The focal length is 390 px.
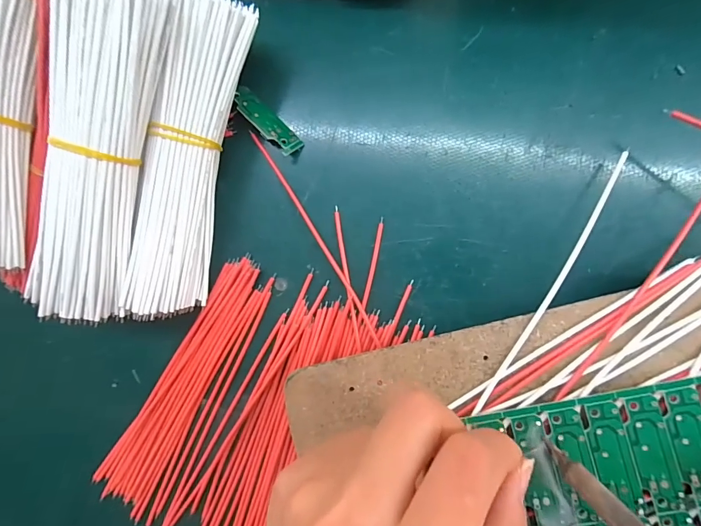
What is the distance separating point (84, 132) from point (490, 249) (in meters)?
0.188

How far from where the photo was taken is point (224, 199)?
0.211 meters

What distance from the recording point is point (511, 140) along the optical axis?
191 millimetres

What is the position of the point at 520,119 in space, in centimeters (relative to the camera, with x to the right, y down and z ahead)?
(8.3, -7.0, 19.1)

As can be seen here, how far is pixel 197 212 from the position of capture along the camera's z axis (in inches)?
7.53

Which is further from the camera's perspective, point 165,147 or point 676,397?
point 165,147

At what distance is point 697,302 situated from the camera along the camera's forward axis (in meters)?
0.157

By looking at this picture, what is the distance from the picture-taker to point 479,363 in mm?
169

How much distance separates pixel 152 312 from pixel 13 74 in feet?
0.393

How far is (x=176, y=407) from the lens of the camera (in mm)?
211

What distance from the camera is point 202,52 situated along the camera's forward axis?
0.567 ft

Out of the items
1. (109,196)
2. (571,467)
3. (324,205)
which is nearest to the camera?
(571,467)

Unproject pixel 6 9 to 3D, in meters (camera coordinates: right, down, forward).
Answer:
(-0.145, -0.107, 0.164)

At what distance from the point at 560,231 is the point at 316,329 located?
0.130m

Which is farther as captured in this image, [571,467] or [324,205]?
[324,205]

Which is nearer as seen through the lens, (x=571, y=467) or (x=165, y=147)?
(x=571, y=467)

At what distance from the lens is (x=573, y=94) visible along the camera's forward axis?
188 mm

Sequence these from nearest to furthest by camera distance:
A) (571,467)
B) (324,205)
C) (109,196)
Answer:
1. (571,467)
2. (109,196)
3. (324,205)

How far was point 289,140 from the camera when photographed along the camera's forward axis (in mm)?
204

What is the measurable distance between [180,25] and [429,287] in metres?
0.163

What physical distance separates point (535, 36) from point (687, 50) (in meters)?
0.069

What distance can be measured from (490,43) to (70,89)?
7.46 inches

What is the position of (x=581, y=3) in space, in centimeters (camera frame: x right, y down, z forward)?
(11.2, -12.6, 18.9)
